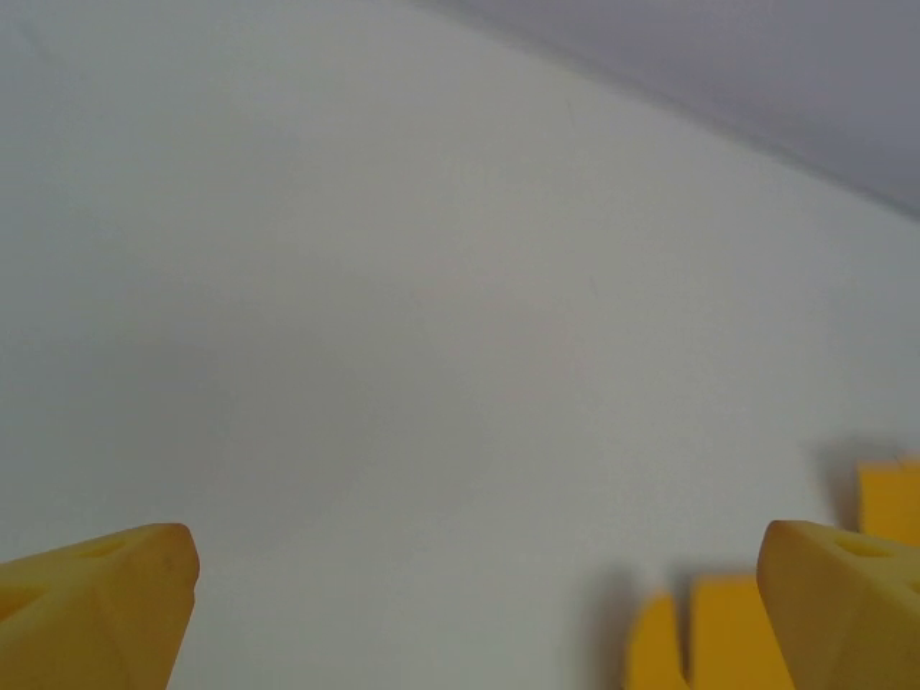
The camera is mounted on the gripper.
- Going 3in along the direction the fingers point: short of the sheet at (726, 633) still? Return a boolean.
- true
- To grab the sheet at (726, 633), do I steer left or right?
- right
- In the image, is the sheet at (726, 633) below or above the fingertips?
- below
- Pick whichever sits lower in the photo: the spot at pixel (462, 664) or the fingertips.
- the spot at pixel (462, 664)
